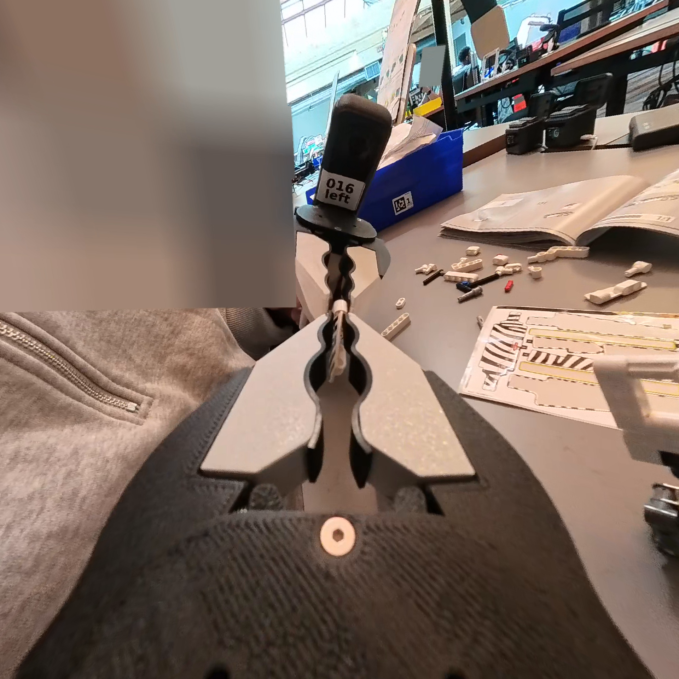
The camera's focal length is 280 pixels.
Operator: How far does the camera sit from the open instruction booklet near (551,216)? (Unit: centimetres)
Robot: 31.5
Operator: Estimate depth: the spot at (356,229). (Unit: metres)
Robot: 0.247
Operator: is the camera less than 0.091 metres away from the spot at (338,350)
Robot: Nope
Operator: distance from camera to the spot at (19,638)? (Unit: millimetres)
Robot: 105
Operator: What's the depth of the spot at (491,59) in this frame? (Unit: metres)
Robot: 2.115
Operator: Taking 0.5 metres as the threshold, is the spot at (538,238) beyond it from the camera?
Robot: Nope
